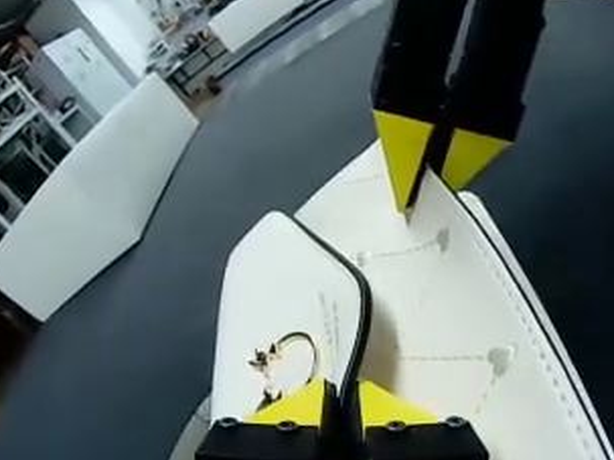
How far away from the viewer does the surface at 11,230 sit?
~525 mm.
Give me the range from the camera to the surface at 610,165.
~171 mm.
Kindly provide the distance between the surface at 379,3 and the surface at 327,94.
~336 mm.
